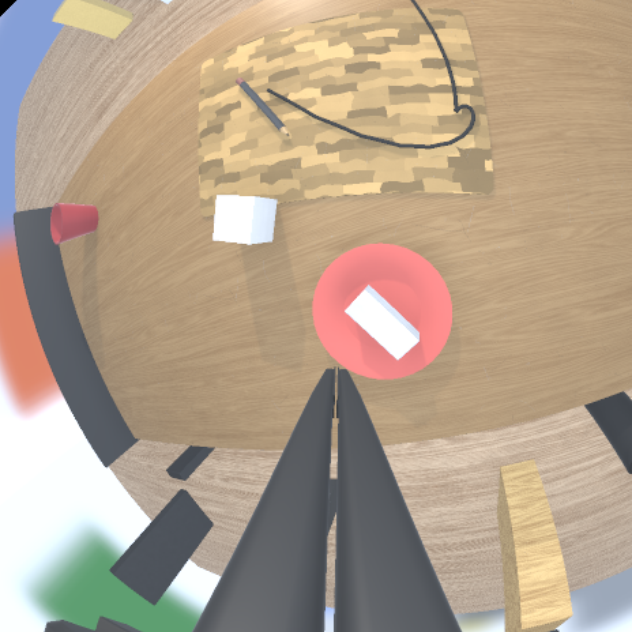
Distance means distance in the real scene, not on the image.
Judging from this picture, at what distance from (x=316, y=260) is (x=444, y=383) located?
8.22 inches

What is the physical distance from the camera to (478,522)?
1247 mm

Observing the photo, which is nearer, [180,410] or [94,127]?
[180,410]

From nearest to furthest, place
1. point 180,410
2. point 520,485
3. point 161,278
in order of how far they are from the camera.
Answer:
point 161,278 → point 180,410 → point 520,485

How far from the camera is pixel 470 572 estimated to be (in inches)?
56.43

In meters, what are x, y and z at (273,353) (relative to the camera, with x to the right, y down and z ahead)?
(-0.058, 0.050, 0.377)

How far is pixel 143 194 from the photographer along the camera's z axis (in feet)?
1.246

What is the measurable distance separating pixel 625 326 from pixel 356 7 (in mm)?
520

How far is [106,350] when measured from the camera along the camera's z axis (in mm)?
549

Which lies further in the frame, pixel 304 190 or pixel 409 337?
pixel 304 190

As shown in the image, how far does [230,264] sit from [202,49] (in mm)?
355

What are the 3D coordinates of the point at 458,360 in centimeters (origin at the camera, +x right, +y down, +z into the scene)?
(16.3, 5.0, 29.5)

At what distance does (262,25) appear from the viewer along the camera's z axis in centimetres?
24.1

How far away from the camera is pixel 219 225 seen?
288mm

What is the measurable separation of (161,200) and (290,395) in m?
0.353

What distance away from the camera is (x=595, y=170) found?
0.173 metres

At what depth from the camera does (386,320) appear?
10.92 inches

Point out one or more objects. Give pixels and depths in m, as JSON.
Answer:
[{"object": "cup", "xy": [72, 221], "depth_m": 0.377}, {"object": "pencil", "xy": [262, 105], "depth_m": 0.271}, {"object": "block", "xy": [383, 323], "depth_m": 0.279}, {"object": "plate", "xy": [399, 290], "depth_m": 0.293}]
